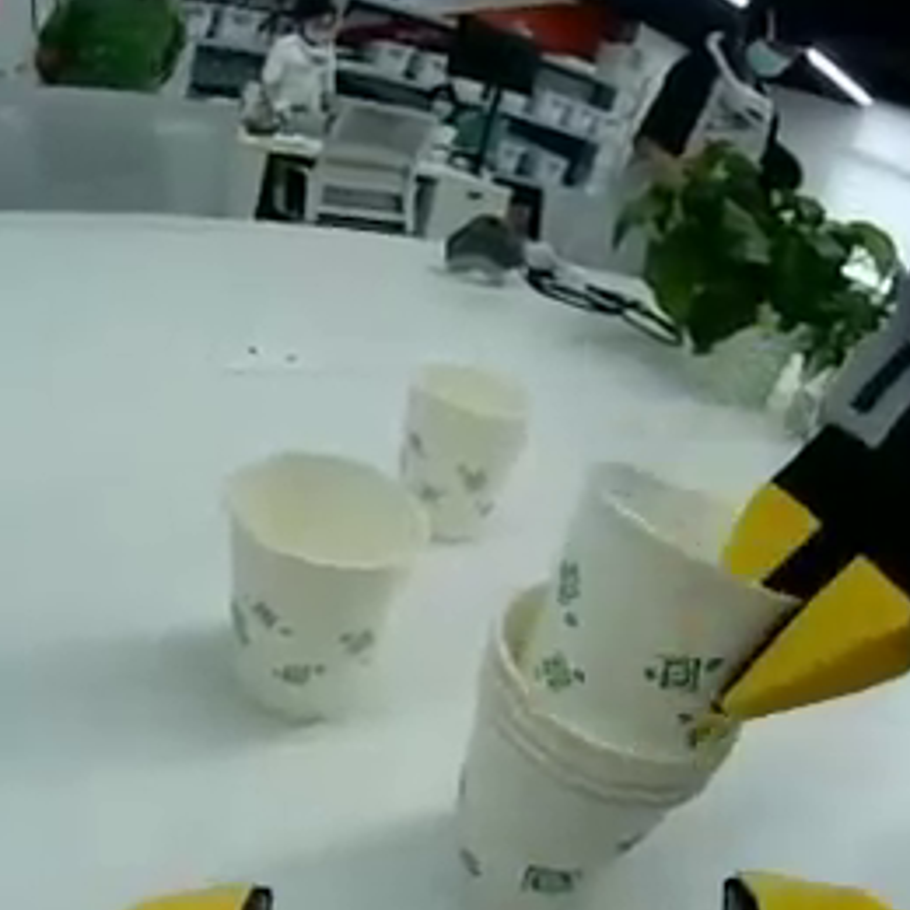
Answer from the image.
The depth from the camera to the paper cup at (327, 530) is 280 millimetres.
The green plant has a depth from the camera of 769 millimetres.
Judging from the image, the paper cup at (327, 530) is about 100 millimetres long.
